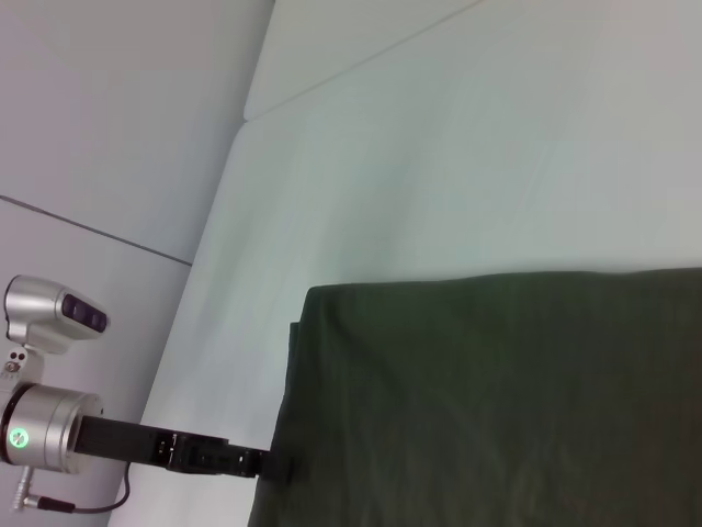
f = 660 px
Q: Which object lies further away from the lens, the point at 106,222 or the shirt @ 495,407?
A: the point at 106,222
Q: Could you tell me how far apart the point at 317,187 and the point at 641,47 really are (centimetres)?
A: roughly 34.9 centimetres
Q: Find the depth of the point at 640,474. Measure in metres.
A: roughly 0.278 metres
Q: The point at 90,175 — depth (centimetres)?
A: roughly 84.2 centimetres
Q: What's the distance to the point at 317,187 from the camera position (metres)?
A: roughly 0.648 metres
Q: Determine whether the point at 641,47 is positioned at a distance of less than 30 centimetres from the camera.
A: no
